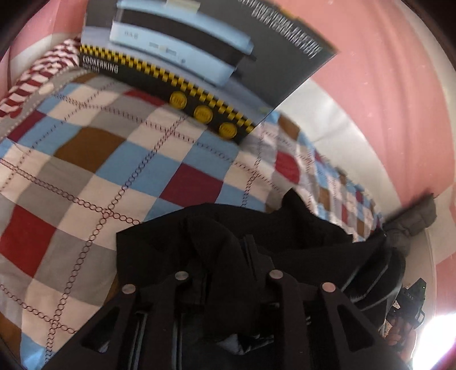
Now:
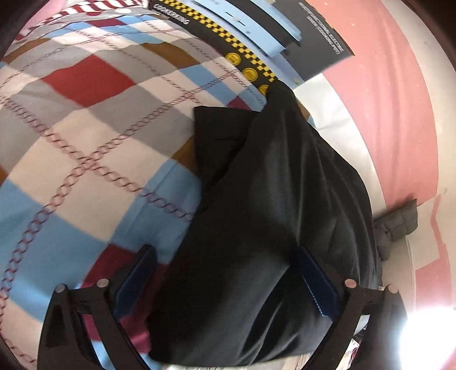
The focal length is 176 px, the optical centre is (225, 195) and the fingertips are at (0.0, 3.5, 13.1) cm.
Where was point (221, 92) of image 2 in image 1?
[155, 174]
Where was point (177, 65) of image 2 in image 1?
[93, 167]
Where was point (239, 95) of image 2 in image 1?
[185, 161]
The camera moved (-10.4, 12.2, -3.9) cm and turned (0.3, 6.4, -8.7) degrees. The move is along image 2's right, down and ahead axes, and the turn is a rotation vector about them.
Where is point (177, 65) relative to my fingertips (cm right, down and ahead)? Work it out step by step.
In image 1: (93, 167)
Lens distortion: too large to triangulate
Depth by eye ≈ 18.9 cm
Right of the camera ≈ -6.8 cm
Down from the camera ≈ -18.1 cm
From the fingertips = (right, down, depth) - fingertips = (-6.8, -18.1, 18.9) - (0.0, 3.5, 13.1) = (-6.8, -21.6, 5.8) cm
Would closing now pinch that exact spot? no
